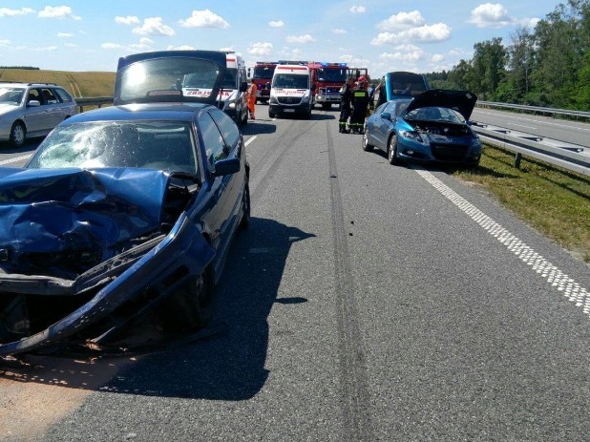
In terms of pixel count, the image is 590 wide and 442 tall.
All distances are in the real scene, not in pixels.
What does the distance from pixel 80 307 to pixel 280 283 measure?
2.34 m

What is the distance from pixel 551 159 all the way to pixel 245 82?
1147cm

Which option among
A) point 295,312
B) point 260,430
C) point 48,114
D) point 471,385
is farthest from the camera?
point 48,114

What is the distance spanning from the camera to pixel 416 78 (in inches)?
907

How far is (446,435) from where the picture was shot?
10.5ft

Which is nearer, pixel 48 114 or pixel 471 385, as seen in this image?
pixel 471 385

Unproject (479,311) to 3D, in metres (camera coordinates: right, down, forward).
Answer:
(1.60, 0.79, 5.01)

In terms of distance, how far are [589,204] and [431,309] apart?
6.51 meters

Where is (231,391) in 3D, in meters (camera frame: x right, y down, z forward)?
(-0.40, 1.07, 3.54)

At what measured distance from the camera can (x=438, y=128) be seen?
13480 mm

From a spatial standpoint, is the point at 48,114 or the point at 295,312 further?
the point at 48,114

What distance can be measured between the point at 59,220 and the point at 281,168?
906 centimetres

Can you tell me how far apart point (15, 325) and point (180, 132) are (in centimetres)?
249

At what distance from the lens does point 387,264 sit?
20.3 ft

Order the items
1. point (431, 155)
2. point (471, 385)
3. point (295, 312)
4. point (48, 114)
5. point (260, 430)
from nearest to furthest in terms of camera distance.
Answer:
point (260, 430) < point (471, 385) < point (295, 312) < point (431, 155) < point (48, 114)

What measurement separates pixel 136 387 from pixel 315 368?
1.19m

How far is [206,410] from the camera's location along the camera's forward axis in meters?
3.34

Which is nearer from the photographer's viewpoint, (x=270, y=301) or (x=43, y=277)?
(x=43, y=277)

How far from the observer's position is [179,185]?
4788 mm

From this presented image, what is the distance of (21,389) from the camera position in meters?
3.52

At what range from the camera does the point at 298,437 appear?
3.10 m

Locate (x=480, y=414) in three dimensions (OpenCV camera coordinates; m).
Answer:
(1.10, 1.15, 3.42)

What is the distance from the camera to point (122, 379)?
365 centimetres
